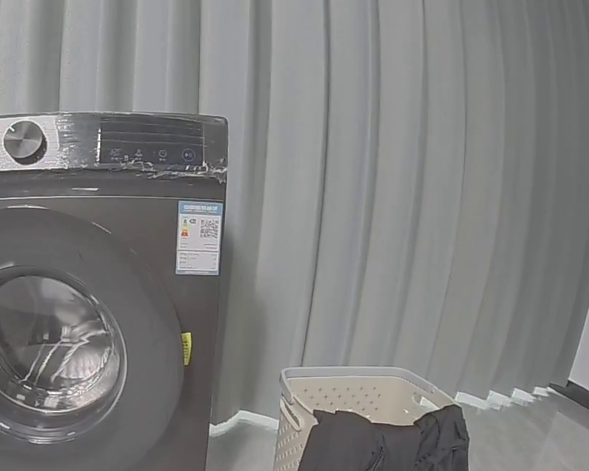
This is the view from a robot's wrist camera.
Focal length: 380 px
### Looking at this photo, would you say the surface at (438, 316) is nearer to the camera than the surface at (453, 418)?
no

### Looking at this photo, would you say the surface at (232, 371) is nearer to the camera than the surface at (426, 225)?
yes

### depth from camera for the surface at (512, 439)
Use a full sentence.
Seen from the camera, the surface at (512, 439) lies at a depth of 1.36 m.

